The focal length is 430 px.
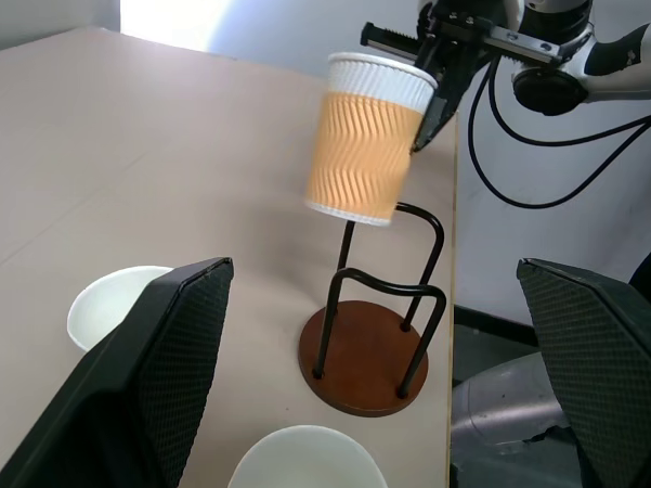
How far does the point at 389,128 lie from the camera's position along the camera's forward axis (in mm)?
245

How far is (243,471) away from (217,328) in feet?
0.408

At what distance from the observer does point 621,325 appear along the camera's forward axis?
67mm

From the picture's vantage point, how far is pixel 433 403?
32.0cm

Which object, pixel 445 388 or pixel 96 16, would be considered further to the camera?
pixel 96 16

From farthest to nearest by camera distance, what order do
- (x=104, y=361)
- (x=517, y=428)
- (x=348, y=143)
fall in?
(x=517, y=428)
(x=348, y=143)
(x=104, y=361)

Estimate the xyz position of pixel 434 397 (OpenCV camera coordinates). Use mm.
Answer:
(84, 117, 324)

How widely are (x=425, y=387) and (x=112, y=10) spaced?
3.242ft

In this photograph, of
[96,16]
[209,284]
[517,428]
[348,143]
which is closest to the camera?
[209,284]

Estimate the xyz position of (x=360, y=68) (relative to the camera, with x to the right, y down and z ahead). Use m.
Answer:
(0.019, -0.098, 0.236)

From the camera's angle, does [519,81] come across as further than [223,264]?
Yes

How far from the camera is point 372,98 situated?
23.7 centimetres

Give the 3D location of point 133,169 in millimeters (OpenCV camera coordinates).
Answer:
(-223, -87, 494)

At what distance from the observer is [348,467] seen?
8.31 inches

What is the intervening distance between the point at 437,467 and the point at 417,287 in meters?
0.142

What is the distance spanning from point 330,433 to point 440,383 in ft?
0.525

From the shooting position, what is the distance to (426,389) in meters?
0.328

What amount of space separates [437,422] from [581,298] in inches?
10.40

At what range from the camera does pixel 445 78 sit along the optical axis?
26.8cm

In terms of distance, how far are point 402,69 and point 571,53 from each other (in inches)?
9.69

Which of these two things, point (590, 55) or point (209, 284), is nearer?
point (209, 284)

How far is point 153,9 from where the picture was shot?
3.039 feet

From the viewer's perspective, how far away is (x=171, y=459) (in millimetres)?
70
